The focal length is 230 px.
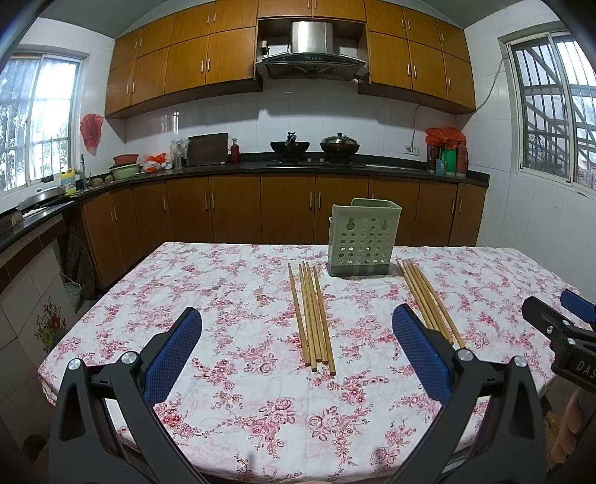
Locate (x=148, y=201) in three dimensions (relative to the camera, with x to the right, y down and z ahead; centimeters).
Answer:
(-122.0, -32.6, 157.7)

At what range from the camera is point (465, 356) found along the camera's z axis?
60 millimetres

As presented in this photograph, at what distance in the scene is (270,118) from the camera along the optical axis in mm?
1880

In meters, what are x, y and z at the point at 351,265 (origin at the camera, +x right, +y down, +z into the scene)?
(0.107, 0.046, 0.447)

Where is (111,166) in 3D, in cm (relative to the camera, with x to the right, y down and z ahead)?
(-196.3, -80.0, 174.1)

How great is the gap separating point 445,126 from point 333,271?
238.6 cm

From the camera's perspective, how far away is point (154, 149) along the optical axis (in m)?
1.95

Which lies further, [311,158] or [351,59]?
[311,158]

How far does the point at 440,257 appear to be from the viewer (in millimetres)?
533

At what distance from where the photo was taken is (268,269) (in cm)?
47.3

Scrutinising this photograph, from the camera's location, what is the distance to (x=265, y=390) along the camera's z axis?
21.3 centimetres

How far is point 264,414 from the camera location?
0.18 meters

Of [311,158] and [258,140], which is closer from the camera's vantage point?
[311,158]

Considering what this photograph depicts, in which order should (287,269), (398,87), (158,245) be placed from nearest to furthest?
(287,269)
(398,87)
(158,245)

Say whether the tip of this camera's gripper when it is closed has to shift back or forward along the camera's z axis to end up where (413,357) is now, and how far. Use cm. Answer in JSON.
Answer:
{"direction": "back", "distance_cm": 4.4}

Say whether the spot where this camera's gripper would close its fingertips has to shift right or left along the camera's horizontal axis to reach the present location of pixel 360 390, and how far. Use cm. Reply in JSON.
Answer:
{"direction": "right", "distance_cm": 7.0}

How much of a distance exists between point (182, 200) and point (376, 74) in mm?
1827

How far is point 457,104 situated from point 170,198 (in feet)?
8.64

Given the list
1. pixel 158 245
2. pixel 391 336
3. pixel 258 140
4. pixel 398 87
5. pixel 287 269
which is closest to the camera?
pixel 391 336

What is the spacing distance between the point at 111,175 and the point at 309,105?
2.09 m

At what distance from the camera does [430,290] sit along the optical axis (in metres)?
0.39

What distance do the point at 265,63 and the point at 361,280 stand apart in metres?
1.73

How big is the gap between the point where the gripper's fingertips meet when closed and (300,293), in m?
0.27

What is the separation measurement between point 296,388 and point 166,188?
1.76 metres

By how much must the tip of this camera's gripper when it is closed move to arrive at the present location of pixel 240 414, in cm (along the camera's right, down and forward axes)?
(-5.7, 14.0, 5.0)

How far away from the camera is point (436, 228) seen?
1.64 m
